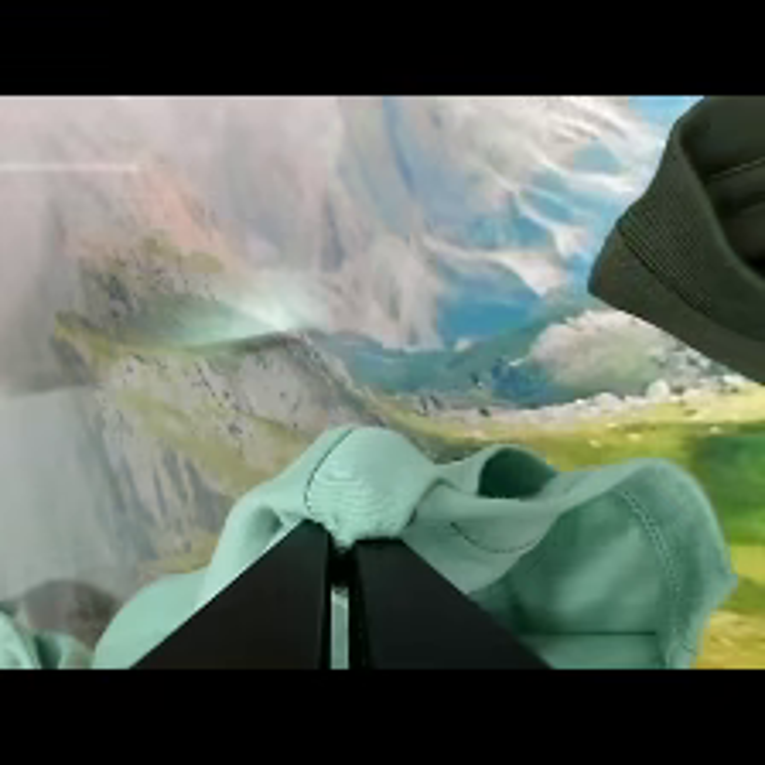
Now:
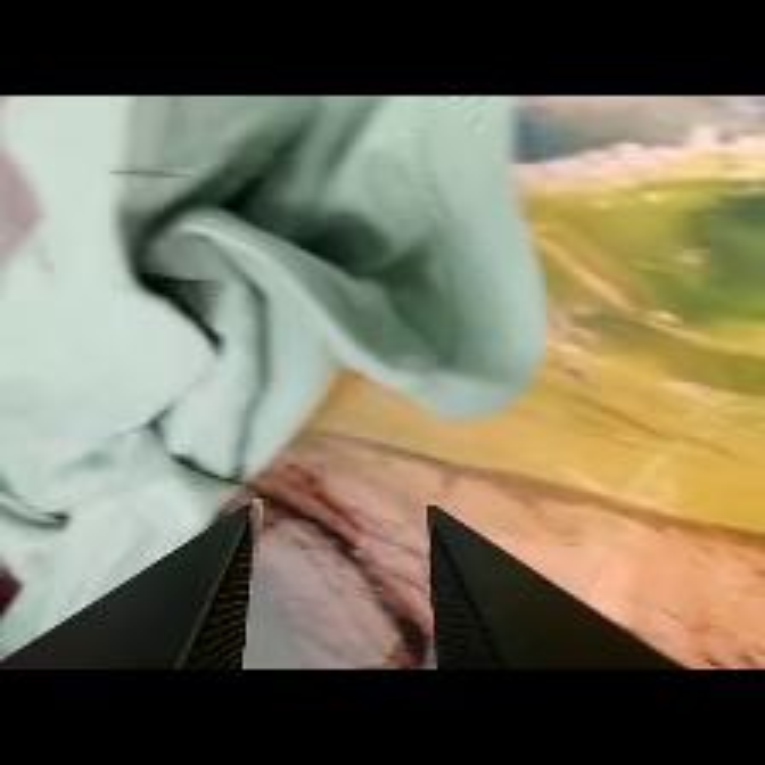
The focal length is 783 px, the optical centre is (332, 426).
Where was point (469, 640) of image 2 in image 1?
on the gripper
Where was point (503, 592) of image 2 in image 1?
on the gripper
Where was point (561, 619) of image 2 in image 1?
on the gripper
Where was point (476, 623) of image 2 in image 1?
on the gripper
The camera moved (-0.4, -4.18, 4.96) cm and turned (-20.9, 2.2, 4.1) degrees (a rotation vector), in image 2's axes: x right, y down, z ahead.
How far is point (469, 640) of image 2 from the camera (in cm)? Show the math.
Same point in image 1: it moves with the camera, so can't triangulate
Depth ≈ 13.3 cm
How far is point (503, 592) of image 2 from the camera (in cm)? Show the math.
Same point in image 1: it moves with the camera, so can't triangulate
Depth ≈ 12.3 cm
